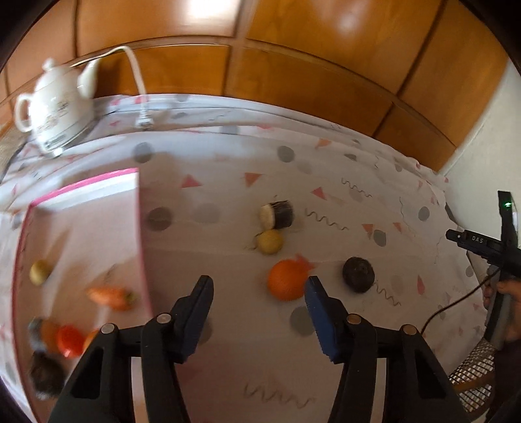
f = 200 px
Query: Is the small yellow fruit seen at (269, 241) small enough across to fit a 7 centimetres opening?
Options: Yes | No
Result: Yes
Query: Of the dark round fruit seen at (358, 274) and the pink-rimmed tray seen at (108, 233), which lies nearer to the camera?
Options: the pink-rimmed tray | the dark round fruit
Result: the pink-rimmed tray
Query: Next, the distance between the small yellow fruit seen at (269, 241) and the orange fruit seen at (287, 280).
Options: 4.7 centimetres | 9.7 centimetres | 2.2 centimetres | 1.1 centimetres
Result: 4.7 centimetres
